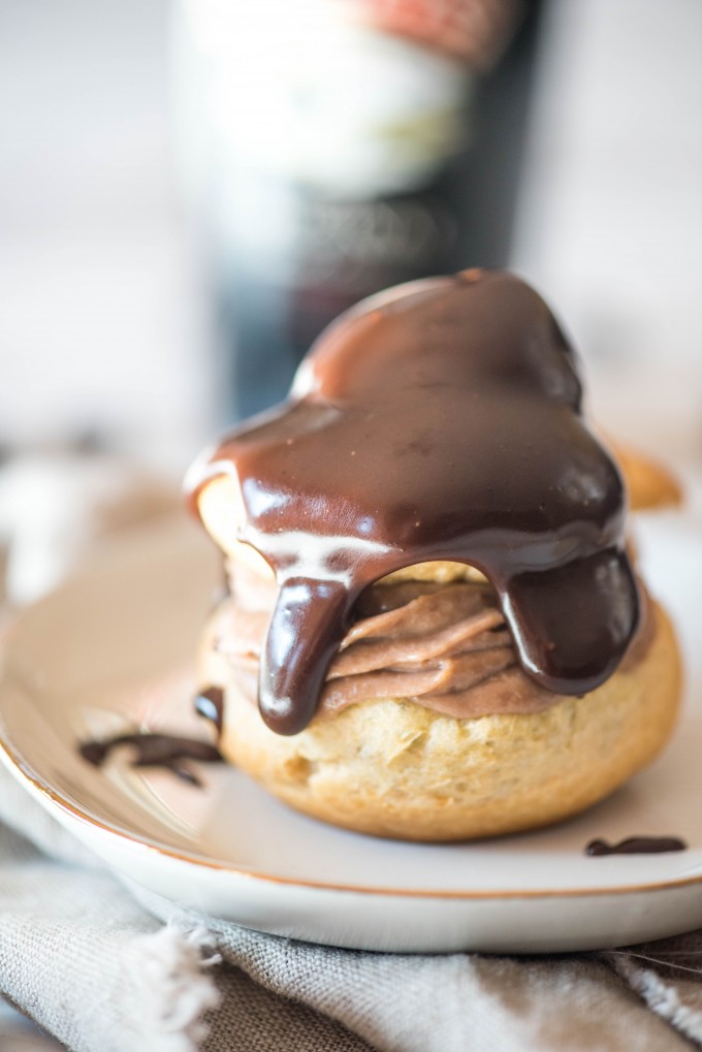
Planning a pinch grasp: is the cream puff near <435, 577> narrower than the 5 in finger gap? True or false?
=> true
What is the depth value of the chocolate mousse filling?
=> about 9.7 in
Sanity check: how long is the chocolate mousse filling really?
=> about 2.4 in
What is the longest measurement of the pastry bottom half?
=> about 2.5 in
